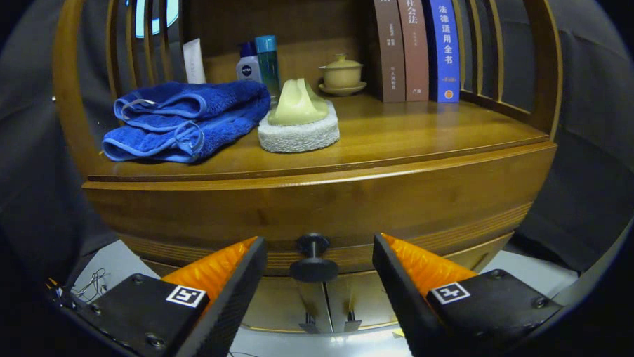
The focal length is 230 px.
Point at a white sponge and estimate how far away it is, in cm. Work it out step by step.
Position in the image: (299, 133)
Endpoints: (259, 139), (337, 121)
Size in the image = √((337 - 259)² + (139 - 121)²) = 80 px
Physical size ≈ 6.8 cm
Distance from the camera = focal length × physical size / size in the image = 230 × 6.8 / 80 = 19.6 cm
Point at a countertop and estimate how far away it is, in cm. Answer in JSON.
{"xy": [425, 133], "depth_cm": 19.7}
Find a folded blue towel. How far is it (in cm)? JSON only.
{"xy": [183, 119], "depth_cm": 20.0}
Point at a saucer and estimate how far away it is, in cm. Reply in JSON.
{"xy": [343, 90], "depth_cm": 38.0}
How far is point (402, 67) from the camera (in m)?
0.301
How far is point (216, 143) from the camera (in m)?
0.197
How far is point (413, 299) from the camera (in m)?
0.067
